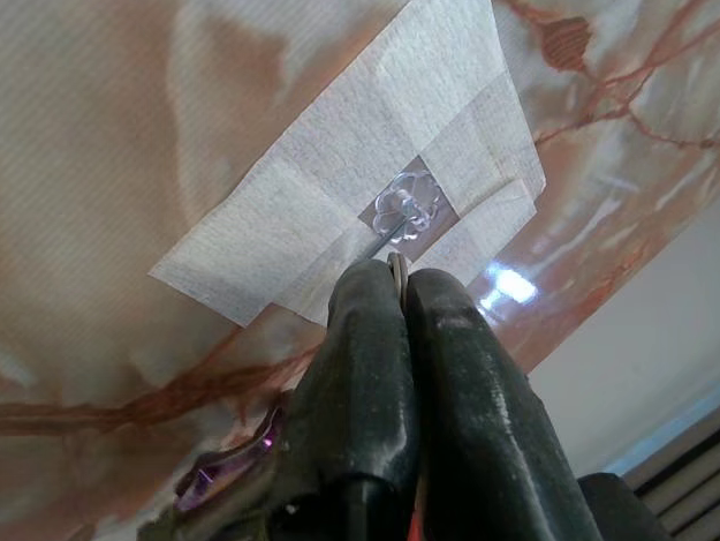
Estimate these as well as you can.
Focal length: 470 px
the surface at [465, 133] behind the surface at [159, 196] (depth) (cm)	4
the surface at [182, 282] distance from viewpoint (cm)	12
true distance the surface at [578, 65] to the surface at [111, 396] (cm)	17
the surface at [260, 327] distance from viewpoint (cm)	14
the surface at [568, 62] → the surface at [159, 196] length (cm)	13
the surface at [578, 65] depth estimate (cm)	15
